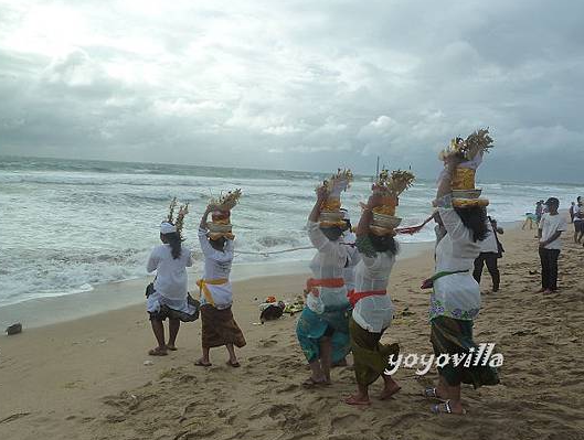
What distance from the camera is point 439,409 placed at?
14.0 ft

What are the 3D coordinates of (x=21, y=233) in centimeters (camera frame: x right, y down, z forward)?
(-664, 33, 1320)

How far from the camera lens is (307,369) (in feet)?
18.4

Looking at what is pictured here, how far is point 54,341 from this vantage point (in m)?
6.89

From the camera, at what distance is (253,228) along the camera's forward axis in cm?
1789

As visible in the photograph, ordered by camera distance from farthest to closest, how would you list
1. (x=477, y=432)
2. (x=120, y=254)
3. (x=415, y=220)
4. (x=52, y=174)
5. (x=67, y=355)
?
(x=52, y=174) → (x=415, y=220) → (x=120, y=254) → (x=67, y=355) → (x=477, y=432)

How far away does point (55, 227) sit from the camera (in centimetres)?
1460

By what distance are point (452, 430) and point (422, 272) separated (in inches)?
324

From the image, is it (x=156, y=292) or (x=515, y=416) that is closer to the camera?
(x=515, y=416)

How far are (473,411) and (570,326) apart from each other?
129 inches

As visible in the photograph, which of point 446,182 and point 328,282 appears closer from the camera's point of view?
point 446,182

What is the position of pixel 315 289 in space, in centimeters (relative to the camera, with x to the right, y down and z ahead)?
(22, 66, 507)

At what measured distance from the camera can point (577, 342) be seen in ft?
20.1

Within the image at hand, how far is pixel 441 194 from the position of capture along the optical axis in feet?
13.8

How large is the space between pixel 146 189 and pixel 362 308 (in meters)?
26.3

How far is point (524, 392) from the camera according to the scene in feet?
15.6

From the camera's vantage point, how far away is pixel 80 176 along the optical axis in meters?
34.9

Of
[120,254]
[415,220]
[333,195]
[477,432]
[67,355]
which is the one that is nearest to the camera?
[477,432]

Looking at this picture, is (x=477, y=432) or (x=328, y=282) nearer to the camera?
(x=477, y=432)

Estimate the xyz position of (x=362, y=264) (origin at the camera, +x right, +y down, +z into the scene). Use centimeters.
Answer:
(60, 38, 454)

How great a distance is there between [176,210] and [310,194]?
14478 mm

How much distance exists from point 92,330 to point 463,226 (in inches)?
215

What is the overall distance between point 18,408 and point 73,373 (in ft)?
3.04
